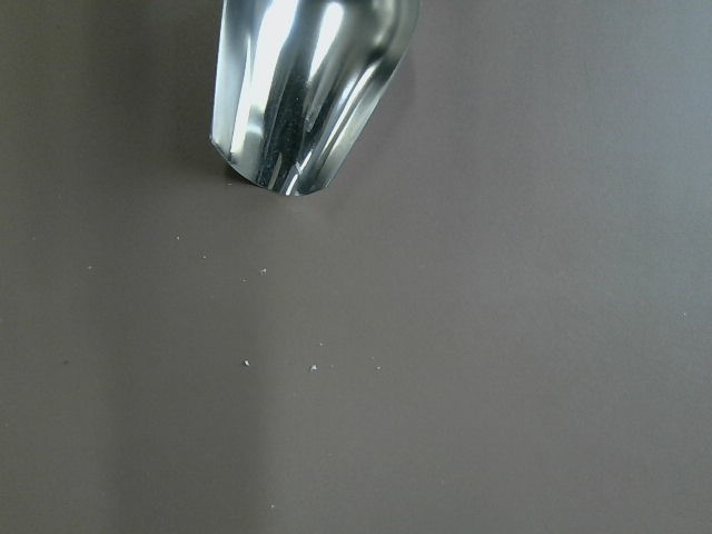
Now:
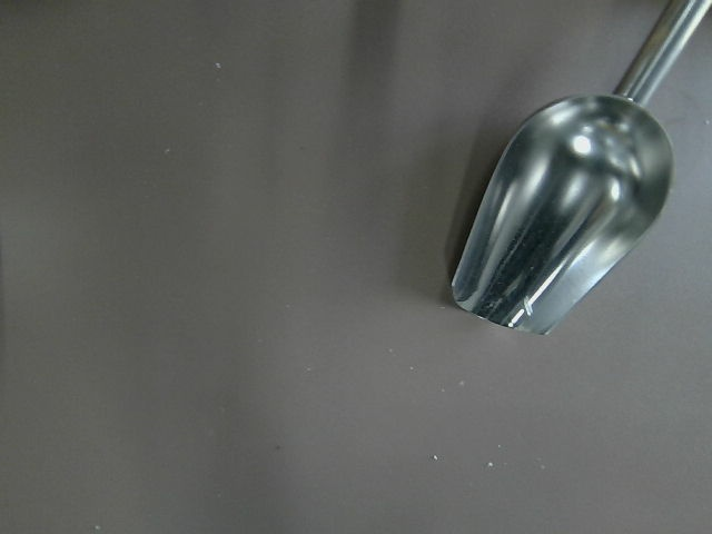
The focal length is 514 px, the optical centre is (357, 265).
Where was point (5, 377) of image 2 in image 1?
out of view
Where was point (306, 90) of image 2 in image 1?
out of view
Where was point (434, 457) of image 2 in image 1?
[245, 363]
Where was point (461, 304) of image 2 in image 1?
[237, 169]
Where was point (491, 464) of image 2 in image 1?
[315, 367]
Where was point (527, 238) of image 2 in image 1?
[286, 81]
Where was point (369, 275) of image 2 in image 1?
[144, 156]
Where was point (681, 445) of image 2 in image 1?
[543, 329]
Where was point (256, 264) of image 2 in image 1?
[24, 155]
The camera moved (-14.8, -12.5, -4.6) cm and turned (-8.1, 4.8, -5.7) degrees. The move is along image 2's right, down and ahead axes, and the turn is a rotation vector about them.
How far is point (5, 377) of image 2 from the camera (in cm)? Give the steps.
Match in image 1: out of view, so can't triangulate
Estimated depth ≈ 31.8 cm
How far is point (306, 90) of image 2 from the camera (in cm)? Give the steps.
Match in image 1: out of view, so can't triangulate
Estimated depth ≈ 30.0 cm
